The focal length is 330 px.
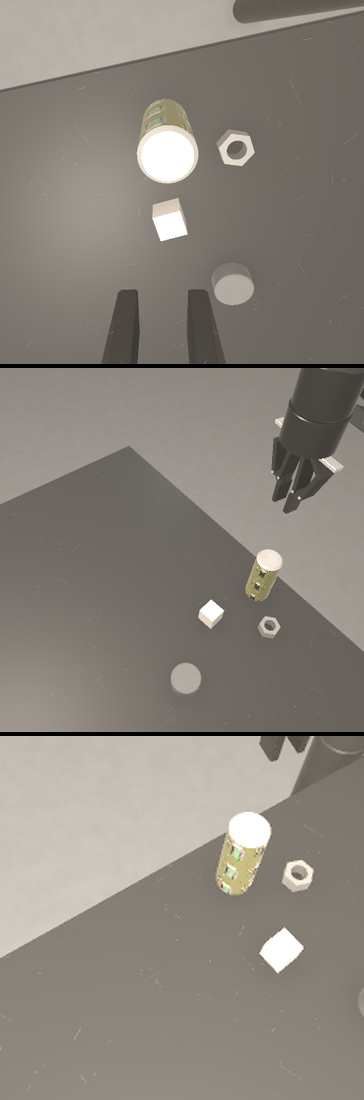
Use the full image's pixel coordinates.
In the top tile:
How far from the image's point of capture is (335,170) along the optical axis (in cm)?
44.4

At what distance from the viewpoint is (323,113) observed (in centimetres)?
41.2

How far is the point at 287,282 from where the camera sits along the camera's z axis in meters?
0.517

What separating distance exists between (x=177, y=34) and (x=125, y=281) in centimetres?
92.6

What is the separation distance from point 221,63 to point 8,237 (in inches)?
14.67

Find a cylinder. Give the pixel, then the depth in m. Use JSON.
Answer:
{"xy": [232, 283], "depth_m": 0.474}

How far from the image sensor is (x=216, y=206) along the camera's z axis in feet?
1.491

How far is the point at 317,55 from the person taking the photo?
0.383 meters

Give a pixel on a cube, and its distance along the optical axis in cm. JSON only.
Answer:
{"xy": [169, 219], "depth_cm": 41.6}

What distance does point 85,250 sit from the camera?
0.471 m

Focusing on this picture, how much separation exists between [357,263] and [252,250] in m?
0.161

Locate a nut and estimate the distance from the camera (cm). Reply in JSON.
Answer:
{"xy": [241, 154], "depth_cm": 41.4}

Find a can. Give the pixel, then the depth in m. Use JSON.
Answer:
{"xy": [167, 143], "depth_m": 0.273}

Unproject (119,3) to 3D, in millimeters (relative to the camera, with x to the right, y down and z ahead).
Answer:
(-208, -599, 1085)

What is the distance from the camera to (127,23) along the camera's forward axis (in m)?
1.111

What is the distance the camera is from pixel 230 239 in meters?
0.478

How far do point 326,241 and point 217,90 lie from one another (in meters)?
0.274

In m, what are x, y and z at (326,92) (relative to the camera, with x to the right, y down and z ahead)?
(0.170, -0.106, 0.401)
